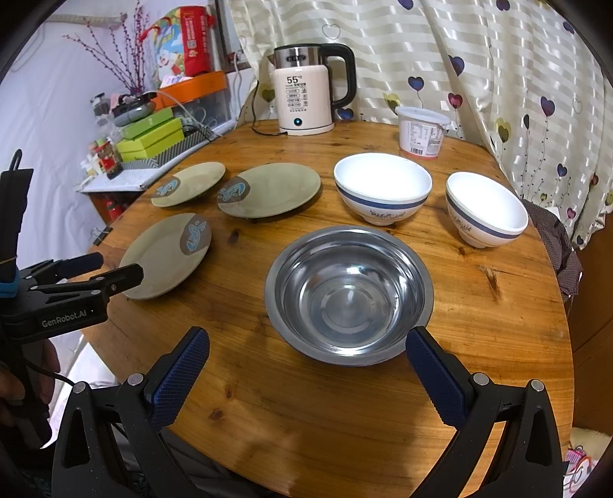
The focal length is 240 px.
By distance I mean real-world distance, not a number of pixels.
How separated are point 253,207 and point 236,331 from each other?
170 mm

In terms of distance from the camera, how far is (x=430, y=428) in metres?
0.122

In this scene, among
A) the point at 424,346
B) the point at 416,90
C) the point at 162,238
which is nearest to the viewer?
the point at 424,346

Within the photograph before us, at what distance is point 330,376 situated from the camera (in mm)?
163

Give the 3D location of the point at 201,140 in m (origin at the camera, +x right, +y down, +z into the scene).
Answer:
(-0.327, -0.376, 0.619)

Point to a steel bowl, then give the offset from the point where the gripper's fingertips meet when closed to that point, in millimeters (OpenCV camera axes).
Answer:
(349, 293), offset (37, -7, 77)

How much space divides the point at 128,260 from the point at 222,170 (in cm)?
22.5

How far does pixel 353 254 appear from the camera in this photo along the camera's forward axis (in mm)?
216

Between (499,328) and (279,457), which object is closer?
(279,457)

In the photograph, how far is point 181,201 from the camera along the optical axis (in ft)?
1.147

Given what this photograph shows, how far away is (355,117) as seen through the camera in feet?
1.923

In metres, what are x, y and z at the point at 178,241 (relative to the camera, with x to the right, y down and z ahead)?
(-0.173, -0.026, 0.285)

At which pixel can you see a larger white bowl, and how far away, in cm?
(383, 188), 26.9 cm

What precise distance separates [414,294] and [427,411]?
0.095 meters

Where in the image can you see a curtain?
(498,58)

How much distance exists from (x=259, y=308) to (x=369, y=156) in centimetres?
22.5

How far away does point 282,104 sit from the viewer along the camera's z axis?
472mm

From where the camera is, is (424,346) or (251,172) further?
(251,172)

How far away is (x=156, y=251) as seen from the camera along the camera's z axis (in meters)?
0.277

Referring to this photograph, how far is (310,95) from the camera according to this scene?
442 mm

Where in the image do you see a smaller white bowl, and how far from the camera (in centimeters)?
(485,209), 23.1 centimeters
